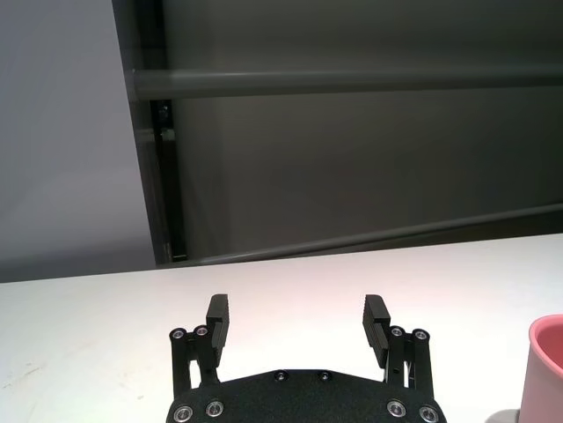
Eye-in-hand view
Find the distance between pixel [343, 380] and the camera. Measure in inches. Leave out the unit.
4.3

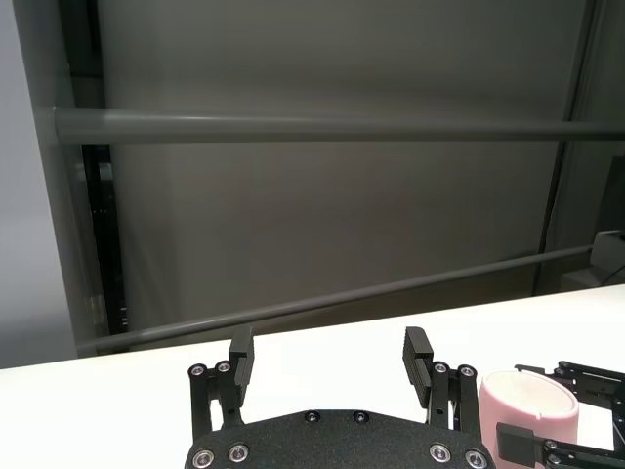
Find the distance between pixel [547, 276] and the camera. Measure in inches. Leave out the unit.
51.7

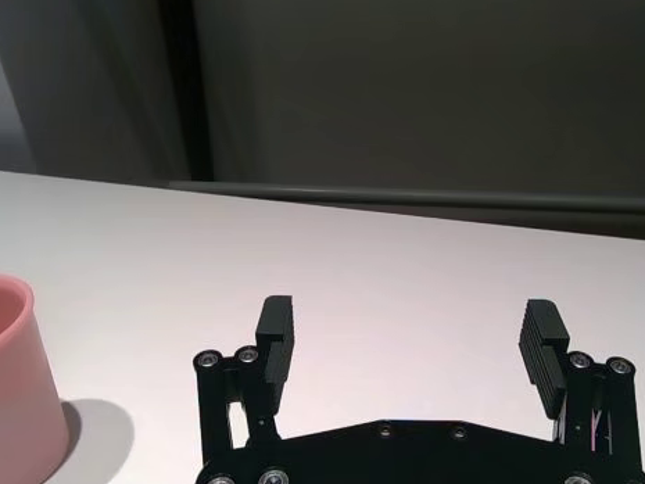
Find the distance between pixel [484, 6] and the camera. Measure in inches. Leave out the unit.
30.3

